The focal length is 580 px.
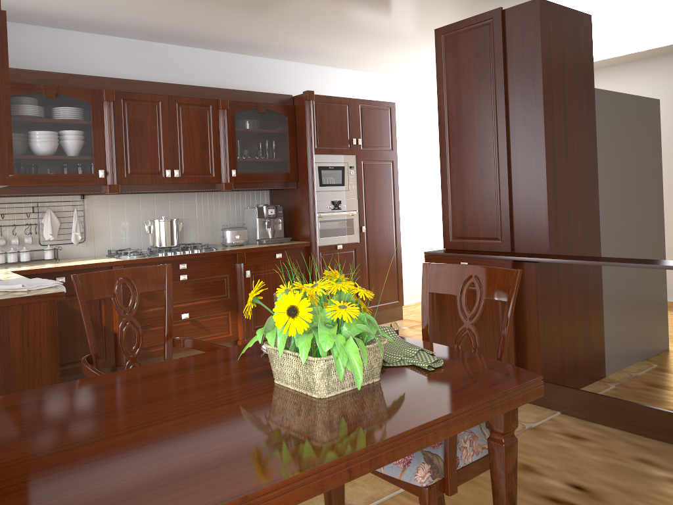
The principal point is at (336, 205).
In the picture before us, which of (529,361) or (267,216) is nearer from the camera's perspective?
(529,361)

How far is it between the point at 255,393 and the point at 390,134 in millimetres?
4353

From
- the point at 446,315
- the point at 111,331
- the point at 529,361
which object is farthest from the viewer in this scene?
the point at 111,331

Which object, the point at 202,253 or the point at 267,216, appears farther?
the point at 267,216

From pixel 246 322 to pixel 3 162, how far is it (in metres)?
2.40

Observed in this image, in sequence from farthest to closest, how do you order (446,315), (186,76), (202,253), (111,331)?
(186,76) → (202,253) → (111,331) → (446,315)

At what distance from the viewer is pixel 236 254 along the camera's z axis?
4290 millimetres

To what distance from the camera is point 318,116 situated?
15.9 feet

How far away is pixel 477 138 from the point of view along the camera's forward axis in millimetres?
3469

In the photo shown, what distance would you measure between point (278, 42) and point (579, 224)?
2724mm

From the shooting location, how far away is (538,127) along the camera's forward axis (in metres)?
3.18

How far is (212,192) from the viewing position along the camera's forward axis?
4847 mm

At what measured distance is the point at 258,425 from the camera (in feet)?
3.31

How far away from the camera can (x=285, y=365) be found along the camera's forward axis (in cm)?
123

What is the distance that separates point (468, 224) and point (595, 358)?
3.54 ft

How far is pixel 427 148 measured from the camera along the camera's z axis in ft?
21.4

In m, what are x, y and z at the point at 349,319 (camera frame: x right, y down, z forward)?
(0.03, 0.22, 1.14)

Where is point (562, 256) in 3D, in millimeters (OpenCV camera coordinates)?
(1171, 263, 3005)

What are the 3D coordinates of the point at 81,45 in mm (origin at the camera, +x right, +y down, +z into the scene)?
(-1854, -1168, 4219)

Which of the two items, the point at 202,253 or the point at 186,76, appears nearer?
the point at 202,253

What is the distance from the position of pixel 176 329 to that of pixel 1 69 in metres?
2.23

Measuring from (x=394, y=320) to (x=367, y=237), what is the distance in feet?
2.78

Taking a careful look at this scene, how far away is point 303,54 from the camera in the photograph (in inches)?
203
